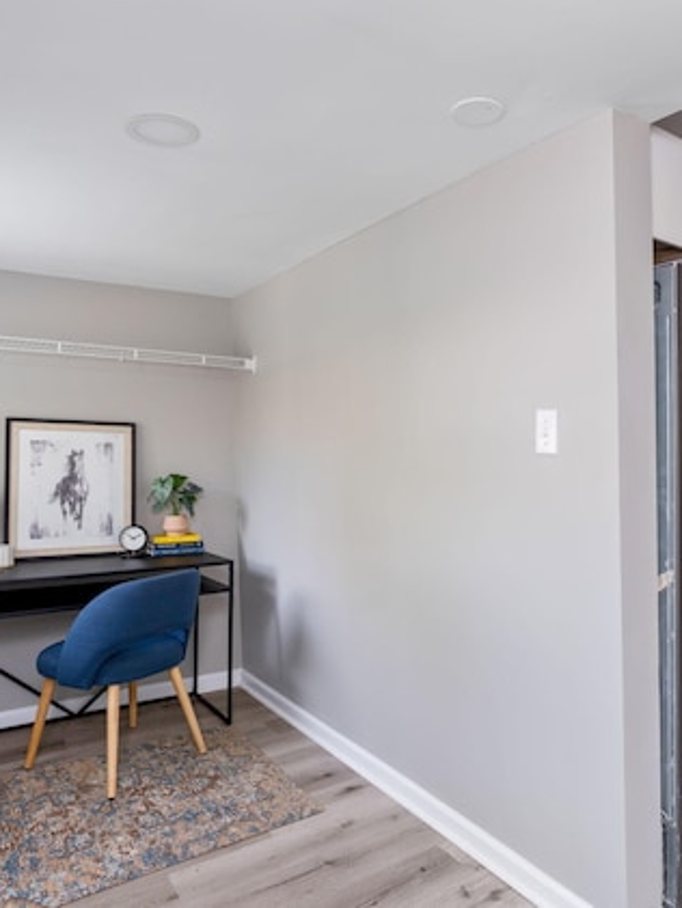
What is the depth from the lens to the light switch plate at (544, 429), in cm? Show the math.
Edge pixels: (546, 409), (546, 454)
Physical size parallel to the image plane: about 13.2 cm
Size in the image = 454 - 409 = 45 px
Focal length: about 720 px
Distance = focal length * physical size / size in the image = 720 * 13.2 / 45 = 211.2 cm
